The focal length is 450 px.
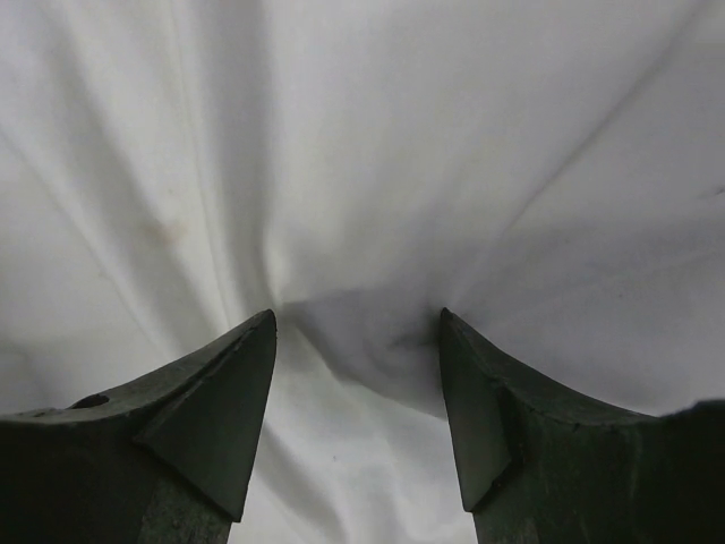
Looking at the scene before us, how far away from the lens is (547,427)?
6.0 centimetres

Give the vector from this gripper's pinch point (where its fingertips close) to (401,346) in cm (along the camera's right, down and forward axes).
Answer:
(1.6, 0.8, 0.7)

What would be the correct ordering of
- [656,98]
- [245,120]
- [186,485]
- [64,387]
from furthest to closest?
[64,387], [245,120], [656,98], [186,485]

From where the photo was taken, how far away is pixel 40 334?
189mm

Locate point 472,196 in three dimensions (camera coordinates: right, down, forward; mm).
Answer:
(31, -22, 135)

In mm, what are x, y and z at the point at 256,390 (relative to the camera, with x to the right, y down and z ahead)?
(-32, 34, 125)

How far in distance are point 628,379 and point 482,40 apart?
114 mm

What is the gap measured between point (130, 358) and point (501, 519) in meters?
0.161

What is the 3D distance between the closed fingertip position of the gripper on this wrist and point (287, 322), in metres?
0.029

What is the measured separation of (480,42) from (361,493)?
169mm

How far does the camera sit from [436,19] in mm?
122

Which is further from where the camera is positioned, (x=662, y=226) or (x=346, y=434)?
(x=346, y=434)

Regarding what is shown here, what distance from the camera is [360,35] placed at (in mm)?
127

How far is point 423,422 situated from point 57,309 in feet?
0.511

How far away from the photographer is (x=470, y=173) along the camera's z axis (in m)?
0.133

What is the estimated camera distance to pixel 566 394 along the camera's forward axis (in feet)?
0.266

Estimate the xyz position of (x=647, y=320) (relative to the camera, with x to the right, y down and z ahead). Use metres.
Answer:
(0.085, 0.016, 0.136)

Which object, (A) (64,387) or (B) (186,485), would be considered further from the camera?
(A) (64,387)

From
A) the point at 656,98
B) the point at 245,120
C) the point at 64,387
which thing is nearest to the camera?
the point at 656,98

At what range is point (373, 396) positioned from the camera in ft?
0.542

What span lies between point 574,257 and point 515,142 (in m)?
0.039

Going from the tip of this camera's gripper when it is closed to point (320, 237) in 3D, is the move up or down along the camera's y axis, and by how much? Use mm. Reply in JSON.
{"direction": "up", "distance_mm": 29}

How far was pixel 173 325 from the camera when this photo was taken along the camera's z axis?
173mm

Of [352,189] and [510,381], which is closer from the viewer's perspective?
[510,381]

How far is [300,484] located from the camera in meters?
0.187

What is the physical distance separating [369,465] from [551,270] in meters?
0.103

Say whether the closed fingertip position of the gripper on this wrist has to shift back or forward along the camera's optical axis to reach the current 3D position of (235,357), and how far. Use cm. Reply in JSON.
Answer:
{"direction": "back", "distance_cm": 4.3}
